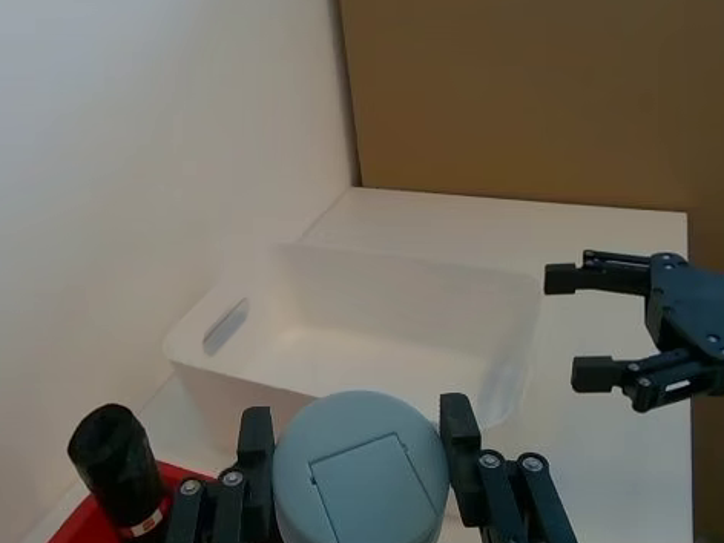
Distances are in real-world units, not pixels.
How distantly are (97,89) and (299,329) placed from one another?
326 millimetres

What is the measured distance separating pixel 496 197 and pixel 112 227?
0.59 meters

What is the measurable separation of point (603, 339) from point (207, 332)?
411mm

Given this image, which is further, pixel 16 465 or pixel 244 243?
pixel 244 243

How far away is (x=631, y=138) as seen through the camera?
2.690 ft

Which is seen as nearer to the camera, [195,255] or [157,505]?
[157,505]

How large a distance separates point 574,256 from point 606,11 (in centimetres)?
31.2

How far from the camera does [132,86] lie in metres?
0.55

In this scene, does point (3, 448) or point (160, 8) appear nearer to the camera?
point (3, 448)

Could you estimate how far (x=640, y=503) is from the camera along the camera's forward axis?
497 millimetres

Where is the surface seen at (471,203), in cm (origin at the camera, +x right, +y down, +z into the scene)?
(16.7, -10.5, 93.1)

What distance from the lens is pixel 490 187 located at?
0.93 metres

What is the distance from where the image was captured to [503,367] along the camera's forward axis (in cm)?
60.0

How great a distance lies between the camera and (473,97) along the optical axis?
2.846 ft

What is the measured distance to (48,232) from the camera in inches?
19.12

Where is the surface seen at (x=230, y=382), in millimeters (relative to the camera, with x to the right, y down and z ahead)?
(-104, 87, 481)

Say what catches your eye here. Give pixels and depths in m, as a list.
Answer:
- brown panel [577,34]: 0.774 m
- cotton swab jar [356,491]: 0.168 m
- white box [347,327]: 0.663 m

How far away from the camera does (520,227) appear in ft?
2.81
